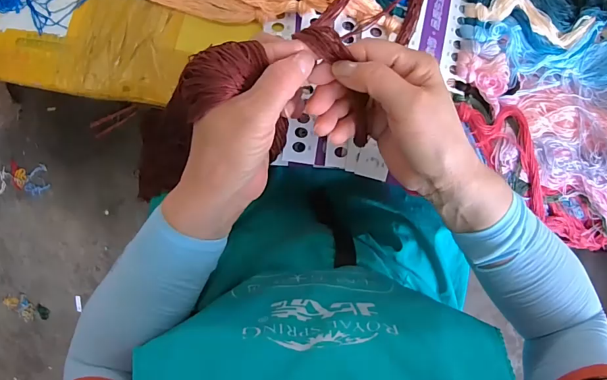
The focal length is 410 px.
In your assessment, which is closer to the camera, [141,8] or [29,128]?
[141,8]

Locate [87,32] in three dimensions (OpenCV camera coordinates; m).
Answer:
(-0.227, -0.161, 0.360)

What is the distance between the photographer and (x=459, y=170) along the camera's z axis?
259mm

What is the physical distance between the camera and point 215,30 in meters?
0.38

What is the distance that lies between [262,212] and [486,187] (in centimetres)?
34.2

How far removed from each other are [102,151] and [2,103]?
14.14 inches

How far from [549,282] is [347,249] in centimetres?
22.0

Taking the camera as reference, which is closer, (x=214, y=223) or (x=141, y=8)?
(x=214, y=223)

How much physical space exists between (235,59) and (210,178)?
7.7 centimetres

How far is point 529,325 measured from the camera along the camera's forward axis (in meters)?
0.31

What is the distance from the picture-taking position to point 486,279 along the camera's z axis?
0.32 metres

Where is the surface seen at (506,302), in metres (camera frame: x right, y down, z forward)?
(0.176, 0.100, 0.312)

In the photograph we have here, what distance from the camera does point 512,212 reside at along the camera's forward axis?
0.912ft

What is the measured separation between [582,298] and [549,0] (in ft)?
1.03

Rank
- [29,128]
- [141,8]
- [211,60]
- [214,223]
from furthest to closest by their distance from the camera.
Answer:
[29,128], [141,8], [214,223], [211,60]

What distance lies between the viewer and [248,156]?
254 mm

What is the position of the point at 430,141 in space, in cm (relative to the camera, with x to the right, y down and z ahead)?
(8.0, -2.9, 24.6)

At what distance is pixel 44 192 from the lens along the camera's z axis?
100.6 centimetres

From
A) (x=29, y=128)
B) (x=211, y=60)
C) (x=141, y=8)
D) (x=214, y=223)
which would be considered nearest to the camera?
(x=211, y=60)

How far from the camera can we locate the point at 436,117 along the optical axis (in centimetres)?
24.5

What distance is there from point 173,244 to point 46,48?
10.81 inches

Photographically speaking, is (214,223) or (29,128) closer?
(214,223)

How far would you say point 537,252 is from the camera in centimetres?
28.6
